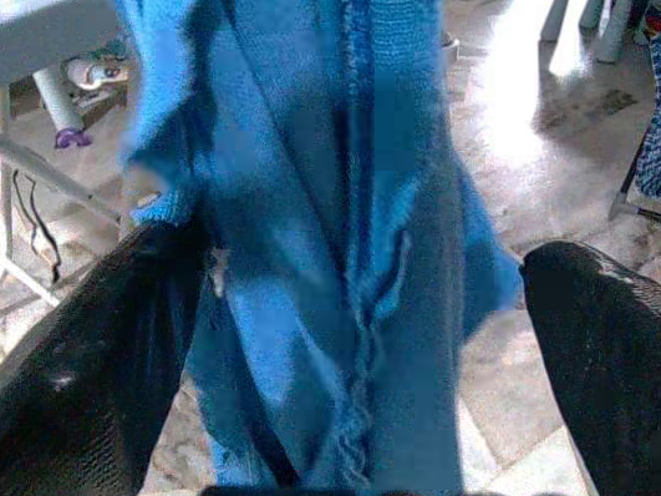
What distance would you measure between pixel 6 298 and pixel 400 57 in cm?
121.0

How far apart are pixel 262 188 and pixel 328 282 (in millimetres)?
21

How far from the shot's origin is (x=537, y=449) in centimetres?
83.0

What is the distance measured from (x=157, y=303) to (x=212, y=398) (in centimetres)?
3.8

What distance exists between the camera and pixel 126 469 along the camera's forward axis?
6.8cm

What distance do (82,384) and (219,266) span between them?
3.7 centimetres

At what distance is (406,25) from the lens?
0.072 metres

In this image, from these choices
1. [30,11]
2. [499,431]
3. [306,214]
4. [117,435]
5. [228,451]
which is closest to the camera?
[117,435]

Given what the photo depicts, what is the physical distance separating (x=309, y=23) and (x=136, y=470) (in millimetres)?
70

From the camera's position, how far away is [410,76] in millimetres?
75

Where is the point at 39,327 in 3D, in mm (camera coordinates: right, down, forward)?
(-37, 10, 65)

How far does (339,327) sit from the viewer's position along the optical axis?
9.3 cm

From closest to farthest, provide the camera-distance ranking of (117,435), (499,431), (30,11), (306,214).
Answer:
1. (117,435)
2. (306,214)
3. (30,11)
4. (499,431)

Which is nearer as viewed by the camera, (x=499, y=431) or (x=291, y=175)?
(x=291, y=175)

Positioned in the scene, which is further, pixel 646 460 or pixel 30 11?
pixel 30 11

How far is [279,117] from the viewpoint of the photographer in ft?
0.263

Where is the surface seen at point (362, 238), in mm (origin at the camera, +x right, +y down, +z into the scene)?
(6, -2, 86)

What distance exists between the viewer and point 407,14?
0.233 ft

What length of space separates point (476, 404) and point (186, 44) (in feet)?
2.968

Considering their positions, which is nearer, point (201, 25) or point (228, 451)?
point (201, 25)

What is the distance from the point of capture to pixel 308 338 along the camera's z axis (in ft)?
0.305

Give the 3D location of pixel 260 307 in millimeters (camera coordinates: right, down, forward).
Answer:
(-13, 11, 93)

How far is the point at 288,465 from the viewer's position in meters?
0.105
